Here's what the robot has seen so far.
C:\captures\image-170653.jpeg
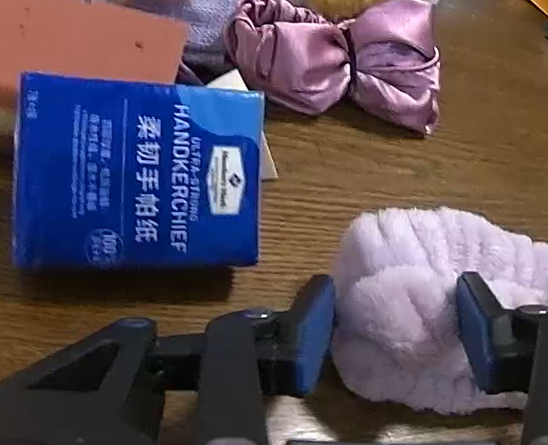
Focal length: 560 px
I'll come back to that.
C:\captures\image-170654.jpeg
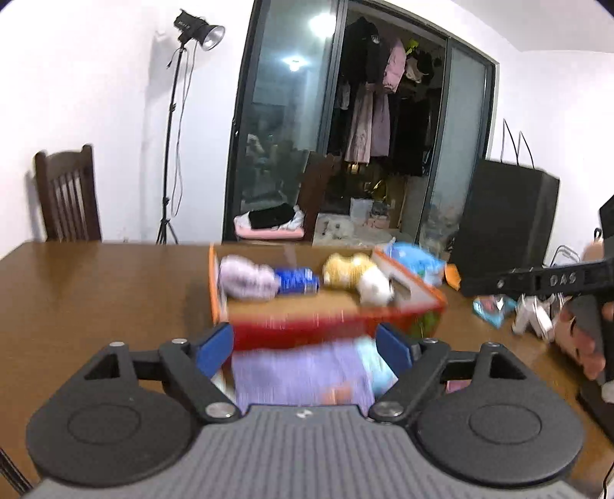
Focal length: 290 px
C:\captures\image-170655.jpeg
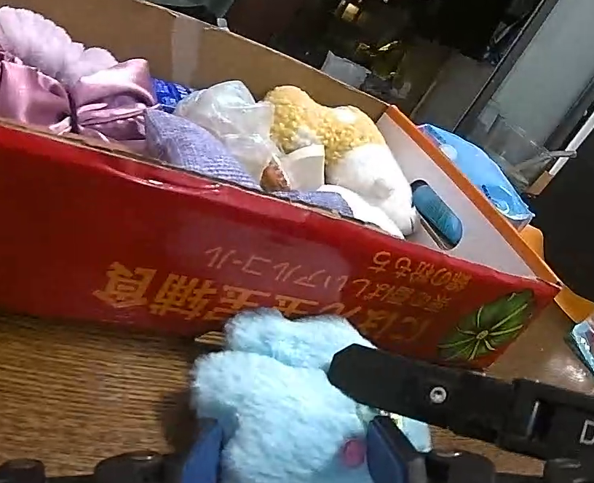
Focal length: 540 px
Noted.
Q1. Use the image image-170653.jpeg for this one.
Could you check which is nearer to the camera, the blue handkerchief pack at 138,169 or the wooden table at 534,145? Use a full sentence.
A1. Of the two, the blue handkerchief pack at 138,169 and the wooden table at 534,145, the one nearest the camera is the blue handkerchief pack.

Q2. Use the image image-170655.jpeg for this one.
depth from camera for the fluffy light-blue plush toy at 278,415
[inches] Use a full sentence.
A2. The estimated depth of the fluffy light-blue plush toy at 278,415 from the camera is 5.7 in.

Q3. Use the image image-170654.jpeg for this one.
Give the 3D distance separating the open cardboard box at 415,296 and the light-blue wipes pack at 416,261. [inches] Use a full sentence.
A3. The distance separating the open cardboard box at 415,296 and the light-blue wipes pack at 416,261 is roughly 6.0 in.

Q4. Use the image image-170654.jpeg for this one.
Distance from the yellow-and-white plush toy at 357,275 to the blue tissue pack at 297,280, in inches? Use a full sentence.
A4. The vector from the blue tissue pack at 297,280 to the yellow-and-white plush toy at 357,275 has a length of 4.2 in.

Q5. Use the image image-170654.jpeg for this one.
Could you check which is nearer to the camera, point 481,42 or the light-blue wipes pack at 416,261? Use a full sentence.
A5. For point 481,42 versus the light-blue wipes pack at 416,261, closer to the camera is the light-blue wipes pack at 416,261.

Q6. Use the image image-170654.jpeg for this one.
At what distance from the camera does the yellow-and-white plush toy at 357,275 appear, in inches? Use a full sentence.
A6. The range from the camera to the yellow-and-white plush toy at 357,275 is 19.9 in.

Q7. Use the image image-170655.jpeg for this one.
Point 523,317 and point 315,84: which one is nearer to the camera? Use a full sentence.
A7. When point 523,317 and point 315,84 are compared by distance to the camera, the closer is point 523,317.

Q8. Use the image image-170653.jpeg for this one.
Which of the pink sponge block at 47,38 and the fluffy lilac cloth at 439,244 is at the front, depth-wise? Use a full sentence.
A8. Between the pink sponge block at 47,38 and the fluffy lilac cloth at 439,244, the lens is nearest to the fluffy lilac cloth.

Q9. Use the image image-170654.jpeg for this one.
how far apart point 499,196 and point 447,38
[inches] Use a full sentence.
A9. A straight line from point 499,196 to point 447,38 would be 88.9 in long.

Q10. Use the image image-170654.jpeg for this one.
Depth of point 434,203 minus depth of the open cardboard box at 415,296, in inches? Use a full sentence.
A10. Point 434,203 is farther from the camera than the open cardboard box at 415,296 by 74.3 in.

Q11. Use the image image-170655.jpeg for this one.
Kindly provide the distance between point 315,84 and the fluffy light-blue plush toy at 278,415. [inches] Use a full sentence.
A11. The estimated distance from the fluffy light-blue plush toy at 278,415 to point 315,84 is 11.9 in.

